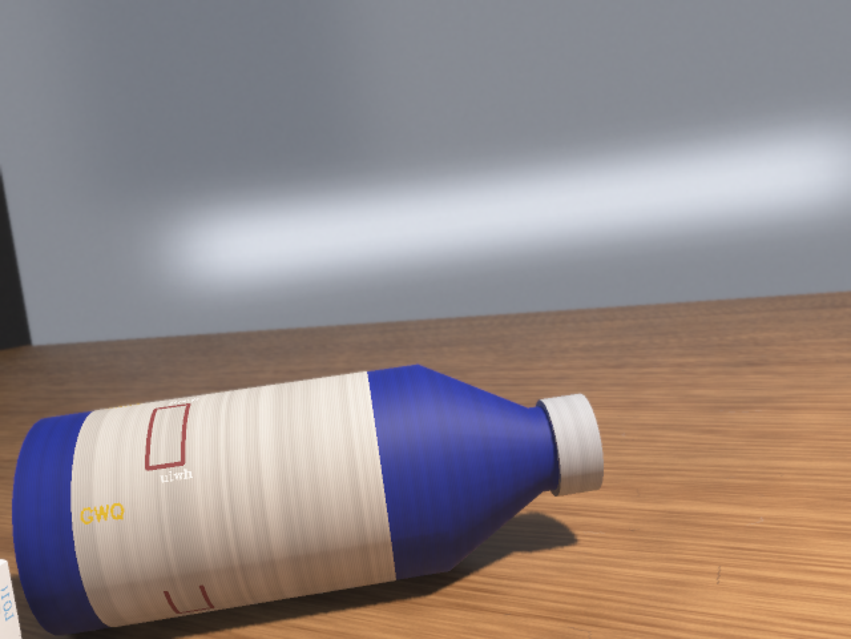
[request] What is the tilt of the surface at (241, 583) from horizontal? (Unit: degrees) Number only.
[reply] 57
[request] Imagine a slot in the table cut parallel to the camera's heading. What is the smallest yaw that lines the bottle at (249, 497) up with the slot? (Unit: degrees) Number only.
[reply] 85
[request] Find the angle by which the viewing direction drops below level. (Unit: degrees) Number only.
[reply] 6
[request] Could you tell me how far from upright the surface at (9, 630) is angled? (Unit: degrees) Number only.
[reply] 0
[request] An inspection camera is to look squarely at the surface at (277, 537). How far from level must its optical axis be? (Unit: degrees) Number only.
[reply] 7
